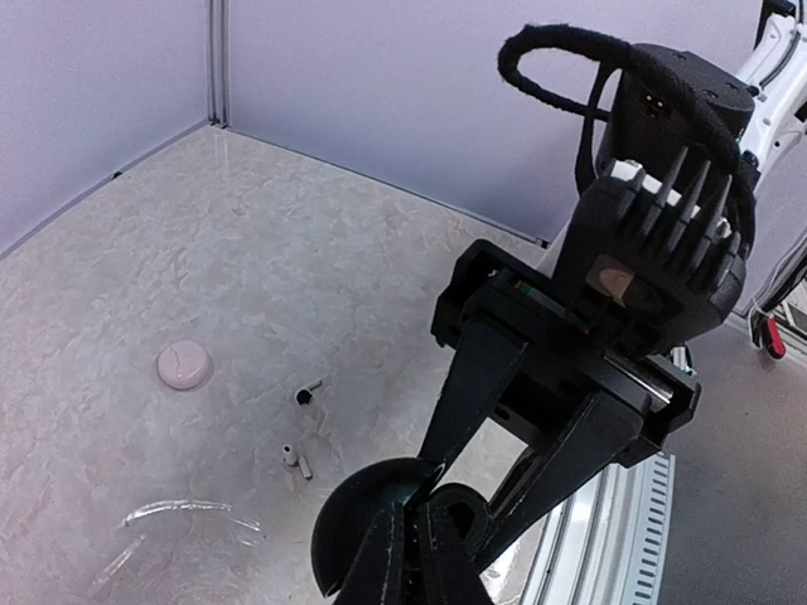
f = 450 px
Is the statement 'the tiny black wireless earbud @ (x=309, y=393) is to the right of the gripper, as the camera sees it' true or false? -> False.
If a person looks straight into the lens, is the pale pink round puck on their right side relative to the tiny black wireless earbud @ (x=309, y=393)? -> Yes.
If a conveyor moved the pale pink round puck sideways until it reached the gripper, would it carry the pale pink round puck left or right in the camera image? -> Right.
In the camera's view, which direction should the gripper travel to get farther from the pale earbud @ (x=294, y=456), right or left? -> Right.
